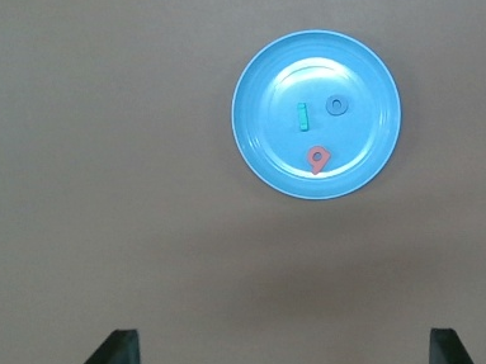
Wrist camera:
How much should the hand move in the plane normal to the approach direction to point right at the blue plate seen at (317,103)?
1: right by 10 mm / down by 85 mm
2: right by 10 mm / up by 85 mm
2
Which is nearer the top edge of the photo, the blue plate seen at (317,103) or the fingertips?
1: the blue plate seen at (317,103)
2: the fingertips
1
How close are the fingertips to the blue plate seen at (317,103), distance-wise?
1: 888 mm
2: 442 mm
2
